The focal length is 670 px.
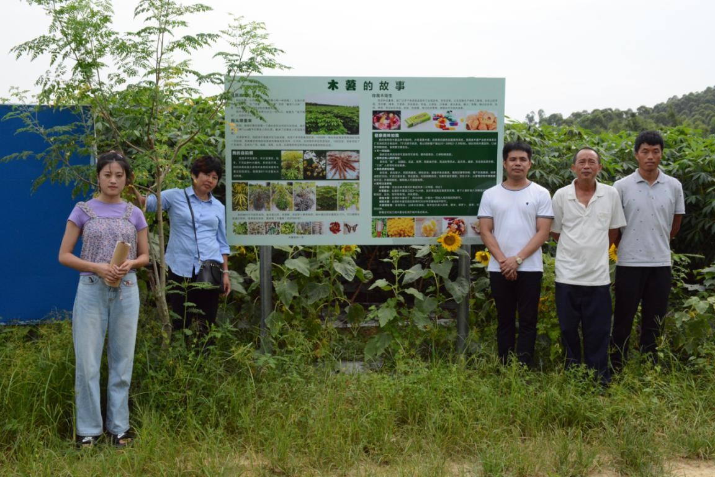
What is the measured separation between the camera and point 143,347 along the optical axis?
13.6ft

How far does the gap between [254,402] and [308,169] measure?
1.75 metres

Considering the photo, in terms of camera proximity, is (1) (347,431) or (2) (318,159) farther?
(2) (318,159)

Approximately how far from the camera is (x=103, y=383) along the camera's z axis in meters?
3.97

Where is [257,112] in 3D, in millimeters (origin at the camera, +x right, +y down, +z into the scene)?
(-688, -867, 4582)

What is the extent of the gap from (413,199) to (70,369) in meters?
2.59

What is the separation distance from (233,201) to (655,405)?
10.1 feet

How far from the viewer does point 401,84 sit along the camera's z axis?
16.1ft

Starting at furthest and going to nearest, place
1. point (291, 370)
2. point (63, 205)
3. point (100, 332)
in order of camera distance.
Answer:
1. point (63, 205)
2. point (291, 370)
3. point (100, 332)

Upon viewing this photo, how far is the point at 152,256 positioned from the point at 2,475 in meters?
1.48

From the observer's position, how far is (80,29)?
380cm

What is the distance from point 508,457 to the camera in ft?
11.3

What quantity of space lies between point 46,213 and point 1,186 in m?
0.38

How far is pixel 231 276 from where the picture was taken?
16.8 ft

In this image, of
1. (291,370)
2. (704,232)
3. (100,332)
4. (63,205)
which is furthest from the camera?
(704,232)

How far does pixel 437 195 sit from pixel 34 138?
303 cm

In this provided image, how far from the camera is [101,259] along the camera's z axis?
11.7 ft

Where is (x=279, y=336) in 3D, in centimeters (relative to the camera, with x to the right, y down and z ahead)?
(-55, 70, 473)

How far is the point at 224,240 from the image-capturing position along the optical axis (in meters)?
4.57

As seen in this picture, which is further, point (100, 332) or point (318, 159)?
point (318, 159)

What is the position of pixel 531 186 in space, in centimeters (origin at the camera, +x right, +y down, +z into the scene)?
(120, -36, 461)

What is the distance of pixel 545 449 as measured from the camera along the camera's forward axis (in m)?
3.59

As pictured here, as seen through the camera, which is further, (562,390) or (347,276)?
(347,276)
